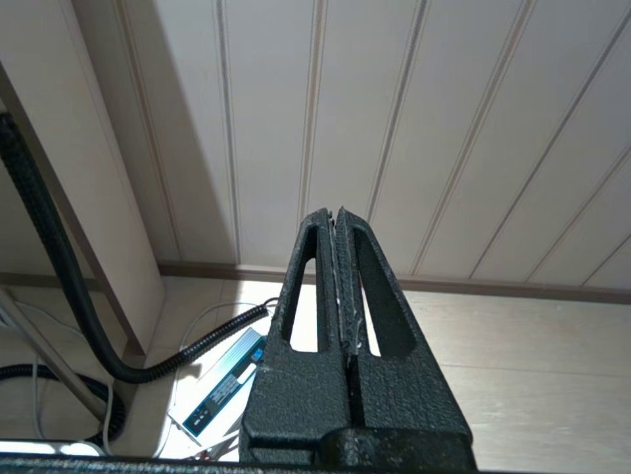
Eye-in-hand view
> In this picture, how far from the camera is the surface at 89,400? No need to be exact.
64 cm from the camera.
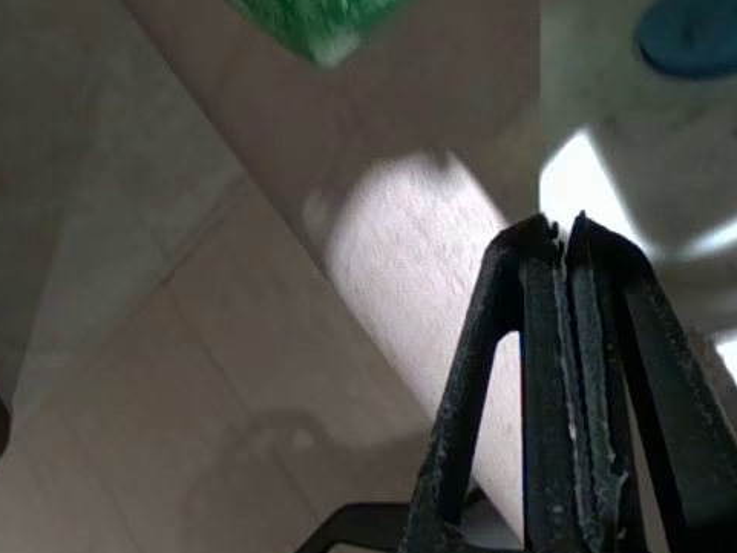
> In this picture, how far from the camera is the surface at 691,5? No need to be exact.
15 cm from the camera.
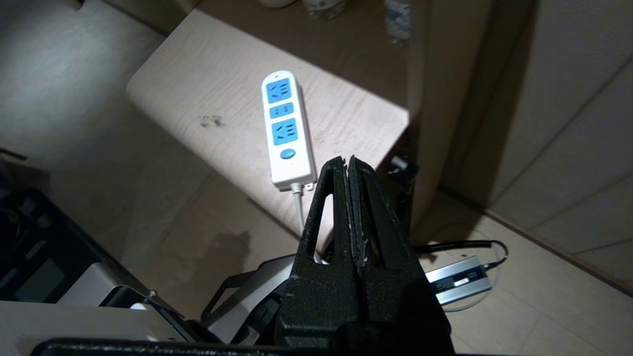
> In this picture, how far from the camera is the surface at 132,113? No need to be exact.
172 cm from the camera.
